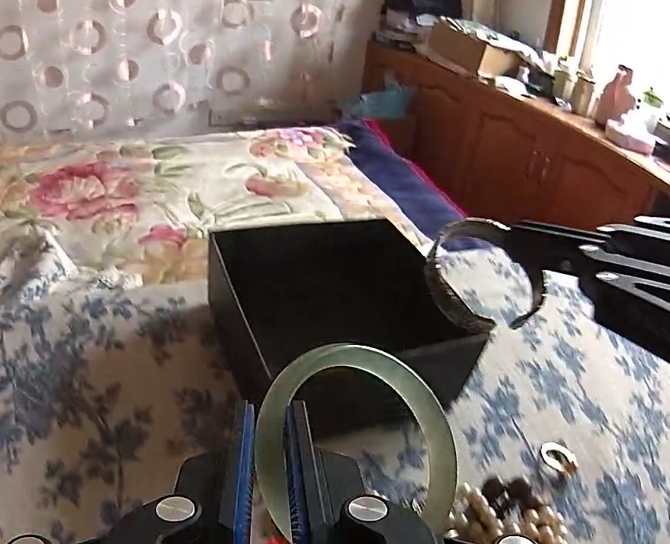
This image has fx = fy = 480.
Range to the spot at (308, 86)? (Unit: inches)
82.8 in
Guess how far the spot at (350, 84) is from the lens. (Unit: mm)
2213 mm
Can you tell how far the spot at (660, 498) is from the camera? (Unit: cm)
23.6 cm
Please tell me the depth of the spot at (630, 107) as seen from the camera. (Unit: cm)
136.1 cm
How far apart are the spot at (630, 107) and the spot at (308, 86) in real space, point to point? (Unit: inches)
54.7 in
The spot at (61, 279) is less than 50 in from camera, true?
yes
